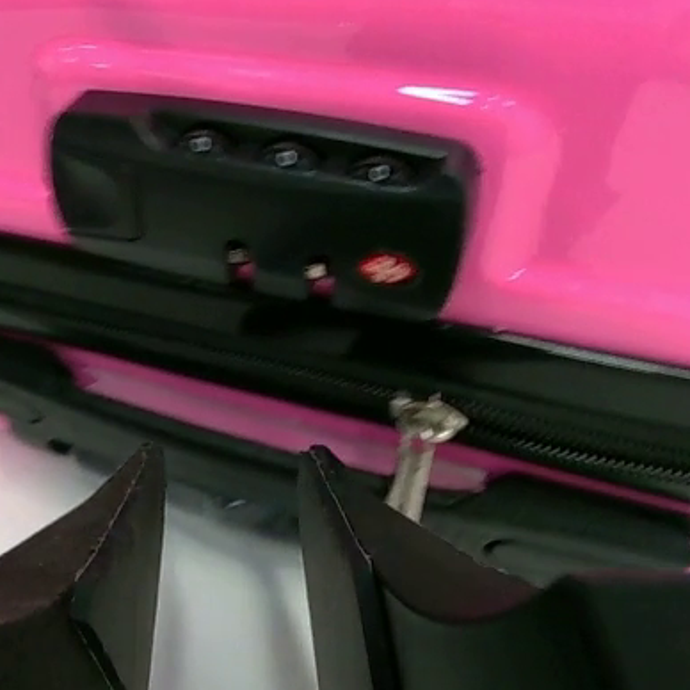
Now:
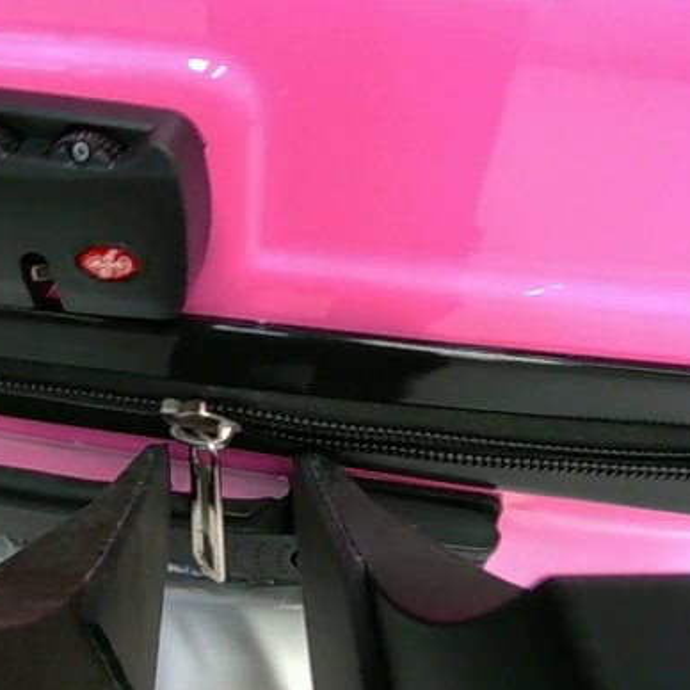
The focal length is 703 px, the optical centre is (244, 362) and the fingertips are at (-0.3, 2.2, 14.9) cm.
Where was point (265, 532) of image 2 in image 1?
[465, 521]
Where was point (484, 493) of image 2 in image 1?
[682, 509]
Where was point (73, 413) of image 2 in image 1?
[307, 393]
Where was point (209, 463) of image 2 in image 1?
[418, 452]
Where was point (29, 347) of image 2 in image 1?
[289, 334]
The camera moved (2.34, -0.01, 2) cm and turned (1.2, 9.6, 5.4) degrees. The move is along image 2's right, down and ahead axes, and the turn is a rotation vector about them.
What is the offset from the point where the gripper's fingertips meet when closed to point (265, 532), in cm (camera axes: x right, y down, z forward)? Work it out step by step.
Same point in image 1: (465, 521)
Lens distortion: small
With the camera's turn undone = (465, 521) rotated by (-1.2, -9.6, -5.4) degrees = (356, 515)
Disparity in x = 356 − 265 = 91 px
Pixels from centre = 356 − 244 = 112 px
Depth = (focal length × move right − pixels from centre × move ahead) ÷ disparity = (703 × 2.34 − 112 × 2) ÷ 91 = (1645.02 − 224) ÷ 91 = 1421.02 ÷ 91 = 15.6 cm
Right of the camera = (x − centre x) × depth ÷ focal length = (265 − 244) × 15.6 ÷ 703 = 0.5 cm
Down from the camera = (y − centre y) × depth ÷ focal length = (532 − 362) × 15.6 ÷ 703 = 3.8 cm
Offset = (right, down, depth) − fingertips = (0.5, 3.8, 15.6) − (-0.3, 2.2, 14.9) = (0.8, 1.6, 0.7) cm
Is that point where the fingertips would close? maybe
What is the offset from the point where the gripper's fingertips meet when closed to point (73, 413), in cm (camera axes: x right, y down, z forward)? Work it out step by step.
Same point in image 1: (307, 393)
Lens distortion: small
With the camera's turn undone = (307, 393) rotated by (-1.2, -9.6, -5.4) degrees = (192, 407)
Disparity in x = 192 − 73 = 119 px
Pixels from centre = 192 − 244 = -52 px
Depth = (focal length × move right − pixels from centre × move ahead) ÷ disparity = (703 × 2.34 − (-52) × 2) ÷ 119 = (1645.02 − (-104)) ÷ 119 = 1749.02 ÷ 119 = 14.7 cm
Right of the camera = (x − centre x) × depth ÷ focal length = (73 − 244) × 14.7 ÷ 703 = -3.6 cm
Down from the camera = (y − centre y) × depth ÷ focal length = (413 − 362) × 14.7 ÷ 703 = 1.1 cm
Offset = (right, down, depth) − fingertips = (-3.6, 1.1, 14.7) − (-0.3, 2.2, 14.9) = (-3.3, -1.1, -0.2) cm
Is that point where the fingertips would close? maybe
